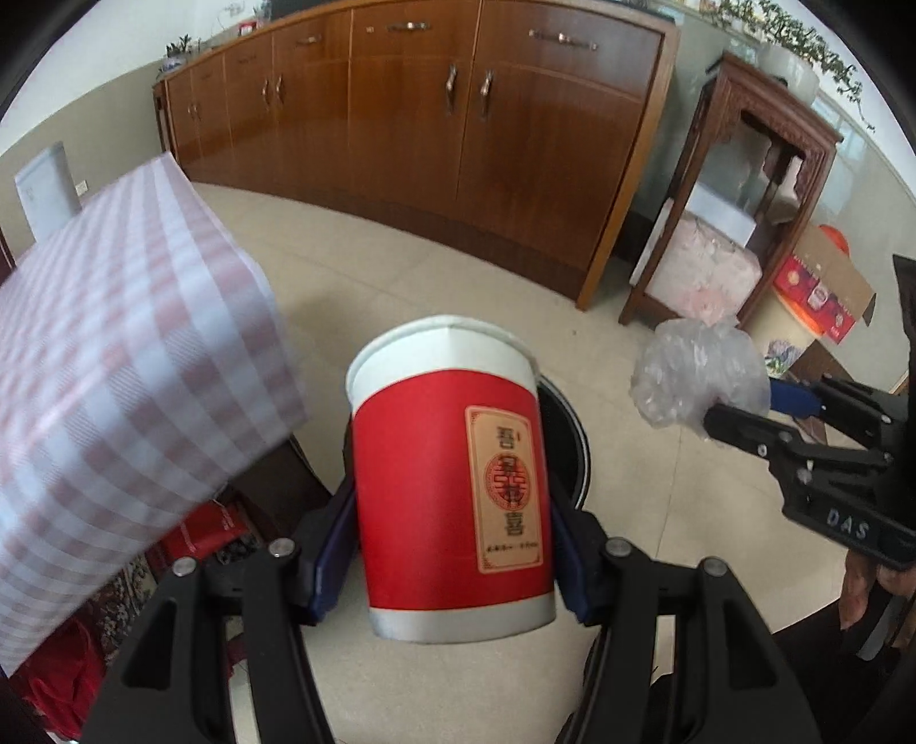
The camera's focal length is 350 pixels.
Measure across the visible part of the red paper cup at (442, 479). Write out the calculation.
True size ≈ 5.1 cm
Edges: (356, 487), (545, 471)
Size in pixels = √((545 - 356)² + (487 - 471)²) = 190 px
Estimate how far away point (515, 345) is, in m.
0.101
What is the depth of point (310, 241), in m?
0.944
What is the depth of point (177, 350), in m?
0.100
